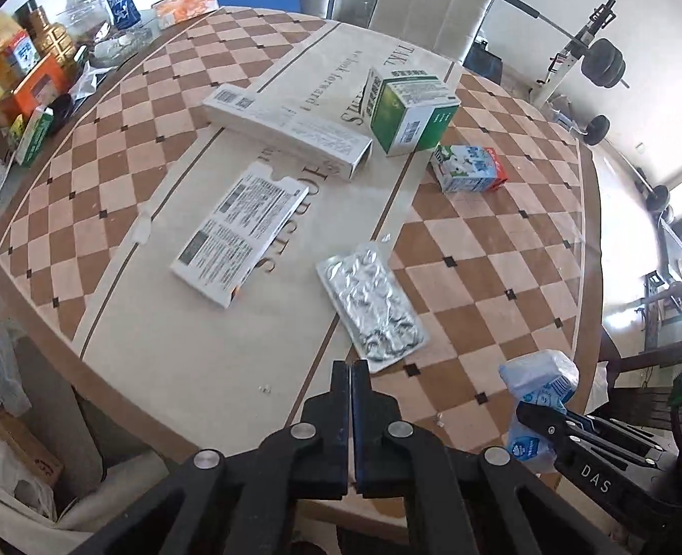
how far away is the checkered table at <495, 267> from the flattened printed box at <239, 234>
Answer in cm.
28.3
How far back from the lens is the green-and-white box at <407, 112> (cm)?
29.4
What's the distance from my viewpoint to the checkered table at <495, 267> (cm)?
32.9
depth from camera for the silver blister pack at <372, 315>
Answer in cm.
28.8
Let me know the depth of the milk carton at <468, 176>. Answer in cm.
33.0
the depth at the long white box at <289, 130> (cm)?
31.2
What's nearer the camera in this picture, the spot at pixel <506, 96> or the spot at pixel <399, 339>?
spot at pixel <399, 339>
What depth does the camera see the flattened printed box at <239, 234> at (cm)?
28.8
